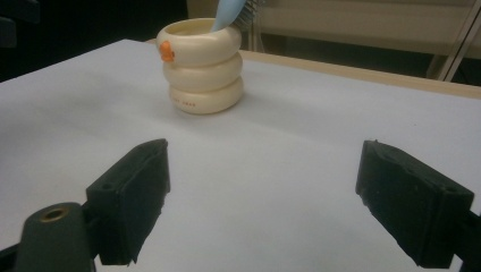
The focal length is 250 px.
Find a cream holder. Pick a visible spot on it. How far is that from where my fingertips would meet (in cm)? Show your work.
Where the fingertips would meet: at (259, 150), depth: about 11.2 cm
Cream holder: at (199, 51), depth: about 27.0 cm
Forward = object depth - fingertip depth = 27.0 - 11.2 = 15.8 cm
Right of the fingertips: about -5.4 cm
Down from the fingertips: about -9.9 cm
Total distance = sqrt(forward^2 + right^2 + down^2) = sqrt(15.8^2 + (-5.4)^2 + (-9.9)^2) = 19.4 cm
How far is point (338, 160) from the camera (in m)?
0.248
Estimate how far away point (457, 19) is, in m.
1.214
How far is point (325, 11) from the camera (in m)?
1.460
